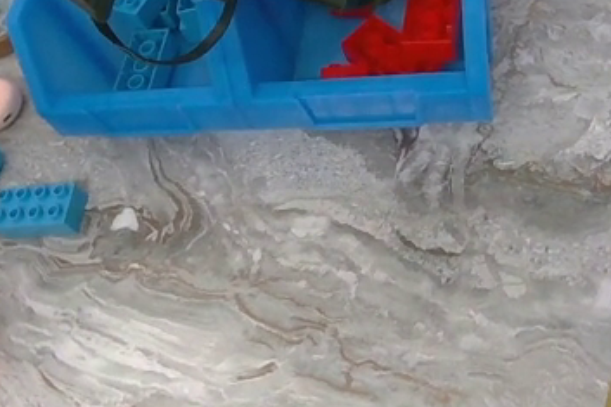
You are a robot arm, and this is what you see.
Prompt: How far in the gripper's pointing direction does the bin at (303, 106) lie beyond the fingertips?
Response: 31.0 centimetres

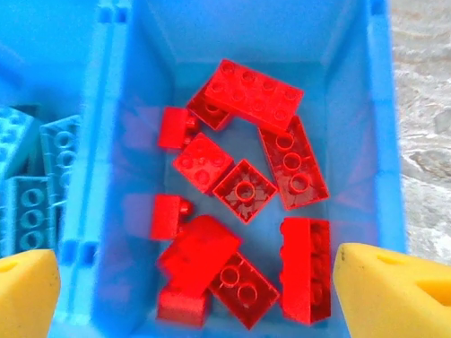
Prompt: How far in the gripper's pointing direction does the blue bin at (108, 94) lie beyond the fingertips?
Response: 11.4 centimetres

